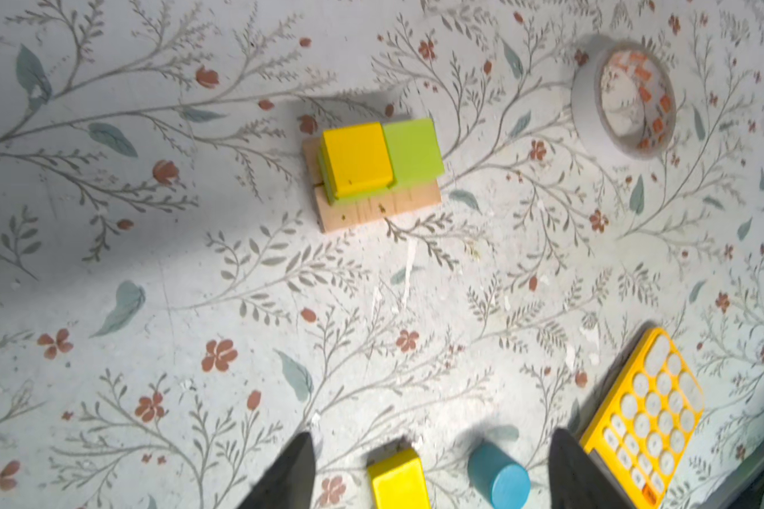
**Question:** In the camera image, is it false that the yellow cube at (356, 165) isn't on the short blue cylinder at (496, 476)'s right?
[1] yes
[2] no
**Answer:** 2

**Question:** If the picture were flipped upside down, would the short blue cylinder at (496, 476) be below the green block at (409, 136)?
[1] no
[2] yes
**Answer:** 1

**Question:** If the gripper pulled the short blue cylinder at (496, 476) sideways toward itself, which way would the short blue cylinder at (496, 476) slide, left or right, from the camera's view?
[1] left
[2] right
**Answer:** 1

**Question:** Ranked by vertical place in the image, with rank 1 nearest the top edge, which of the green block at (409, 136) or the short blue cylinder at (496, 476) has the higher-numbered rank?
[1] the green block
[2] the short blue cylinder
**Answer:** 2

